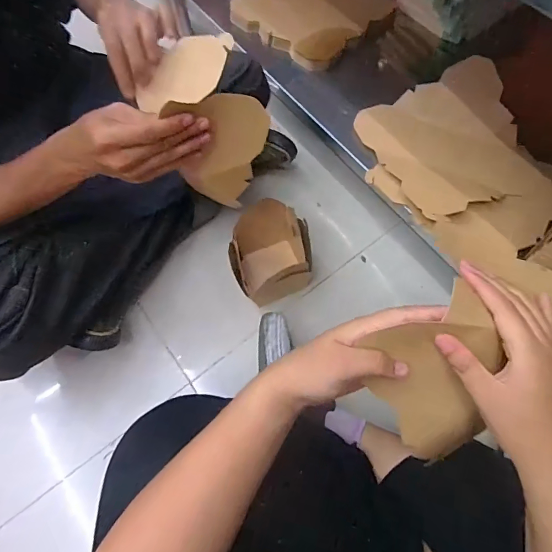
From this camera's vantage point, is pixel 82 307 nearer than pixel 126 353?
Yes

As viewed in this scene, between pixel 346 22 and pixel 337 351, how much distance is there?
677 millimetres

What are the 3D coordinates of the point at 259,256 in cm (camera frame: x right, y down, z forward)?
(-2.1, -3.4, 65.2)

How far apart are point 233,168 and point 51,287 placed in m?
0.25

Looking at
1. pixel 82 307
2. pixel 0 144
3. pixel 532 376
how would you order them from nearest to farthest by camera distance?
pixel 532 376, pixel 82 307, pixel 0 144

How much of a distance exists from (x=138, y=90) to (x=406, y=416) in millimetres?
418

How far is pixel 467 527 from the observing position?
0.49 metres

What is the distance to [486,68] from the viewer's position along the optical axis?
57.2 centimetres

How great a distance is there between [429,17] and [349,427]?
704mm

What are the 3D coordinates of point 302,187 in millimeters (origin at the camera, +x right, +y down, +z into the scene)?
(52, -165, 733)

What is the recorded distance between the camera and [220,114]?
0.41 meters

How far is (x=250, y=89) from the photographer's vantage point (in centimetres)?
59.6

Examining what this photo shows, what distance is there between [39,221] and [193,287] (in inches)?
8.81

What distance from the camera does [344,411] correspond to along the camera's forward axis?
552mm

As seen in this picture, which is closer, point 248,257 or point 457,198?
point 457,198

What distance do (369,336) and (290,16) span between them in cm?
67.3

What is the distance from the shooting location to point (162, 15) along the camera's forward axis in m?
0.41

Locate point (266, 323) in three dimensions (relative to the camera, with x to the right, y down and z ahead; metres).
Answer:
(-0.009, 0.060, 0.559)

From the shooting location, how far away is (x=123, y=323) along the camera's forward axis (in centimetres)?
63.8

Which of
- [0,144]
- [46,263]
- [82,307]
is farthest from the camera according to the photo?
[0,144]

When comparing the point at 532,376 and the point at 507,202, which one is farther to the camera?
the point at 507,202

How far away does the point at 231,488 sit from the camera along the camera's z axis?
0.33 metres

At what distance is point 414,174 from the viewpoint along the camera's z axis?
0.58 m
